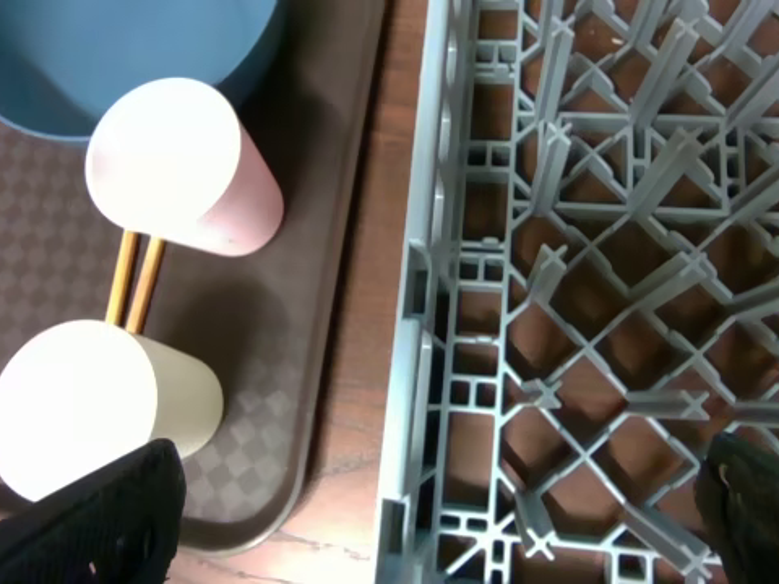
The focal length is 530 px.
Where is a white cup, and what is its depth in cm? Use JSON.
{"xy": [182, 185], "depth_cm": 24.1}
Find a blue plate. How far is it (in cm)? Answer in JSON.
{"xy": [55, 55], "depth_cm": 34.6}
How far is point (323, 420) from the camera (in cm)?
29.5
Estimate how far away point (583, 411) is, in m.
0.28
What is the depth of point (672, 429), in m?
0.27
